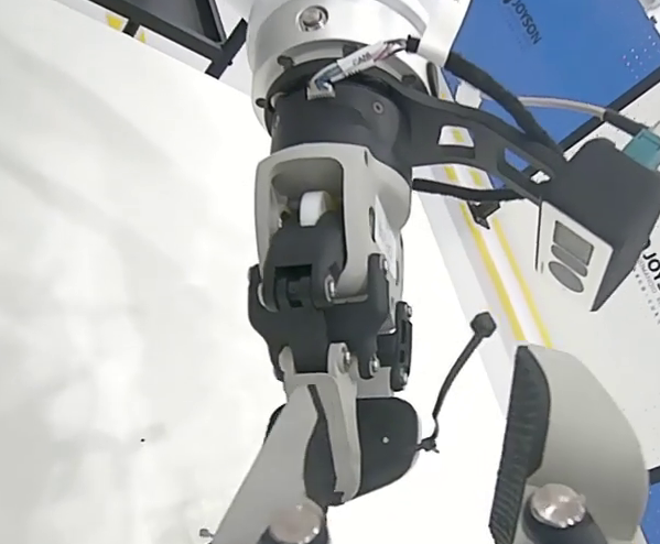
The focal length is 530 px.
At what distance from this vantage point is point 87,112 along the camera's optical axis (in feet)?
1.37

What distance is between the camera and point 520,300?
1.75 metres

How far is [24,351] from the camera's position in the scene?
0.31 meters

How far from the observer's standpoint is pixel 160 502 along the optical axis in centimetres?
31.5

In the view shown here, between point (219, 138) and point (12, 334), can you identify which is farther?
point (219, 138)

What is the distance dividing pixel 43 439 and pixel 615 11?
185.3 cm

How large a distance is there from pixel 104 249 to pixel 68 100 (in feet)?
0.36

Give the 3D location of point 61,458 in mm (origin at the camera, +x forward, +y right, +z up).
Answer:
(295, -138, -96)

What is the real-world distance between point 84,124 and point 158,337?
6.08 inches

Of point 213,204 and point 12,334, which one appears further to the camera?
point 213,204

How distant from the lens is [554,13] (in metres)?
1.71

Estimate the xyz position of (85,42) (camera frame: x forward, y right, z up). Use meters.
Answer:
(0.449, -0.174, 0.163)

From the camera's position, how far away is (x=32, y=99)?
39.1 cm

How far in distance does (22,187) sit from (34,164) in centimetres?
2.0

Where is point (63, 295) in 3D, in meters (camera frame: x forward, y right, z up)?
(0.339, -0.150, -0.015)

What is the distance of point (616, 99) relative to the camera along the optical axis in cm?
156.0

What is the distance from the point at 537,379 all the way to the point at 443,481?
0.42 m

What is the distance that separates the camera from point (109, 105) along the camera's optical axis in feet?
1.42

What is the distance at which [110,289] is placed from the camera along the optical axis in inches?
14.22

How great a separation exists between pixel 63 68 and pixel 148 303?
176mm
